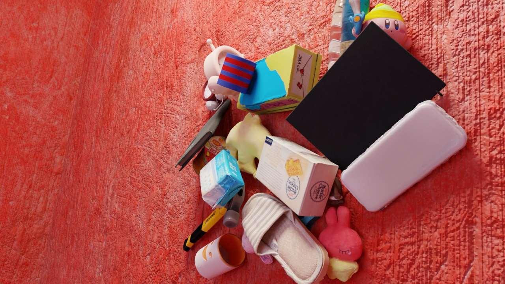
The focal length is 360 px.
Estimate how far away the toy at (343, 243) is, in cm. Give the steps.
Endpoints: (330, 207), (348, 280)
Real size ≈ 13.7 cm
Size in pixels = √((348 − 330)² + (280 − 207)²) = 75 px
Distance = focal length × real size ÷ size in pixels = 360 × 13.7 ÷ 75 = 65.8 cm
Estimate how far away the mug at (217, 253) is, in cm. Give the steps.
Endpoints: (195, 266), (241, 246)
Real size ≈ 12.4 cm
Size in pixels = √((241 − 195)² + (266 − 246)²) = 50 px
Distance = focal length × real size ÷ size in pixels = 360 × 12.4 ÷ 50 = 89.3 cm
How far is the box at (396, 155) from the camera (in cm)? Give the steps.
Endpoints: (356, 198), (451, 116)
Real size ≈ 20.9 cm
Size in pixels = √((451 − 356)² + (198 − 116)²) = 125 px
Distance = focal length × real size ÷ size in pixels = 360 × 20.9 ÷ 125 = 60.2 cm
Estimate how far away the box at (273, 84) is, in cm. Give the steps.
Endpoints: (237, 107), (321, 55)
Real size ≈ 23.2 cm
Size in pixels = √((321 − 237)² + (107 − 55)²) = 99 px
Distance = focal length × real size ÷ size in pixels = 360 × 23.2 ÷ 99 = 84.4 cm
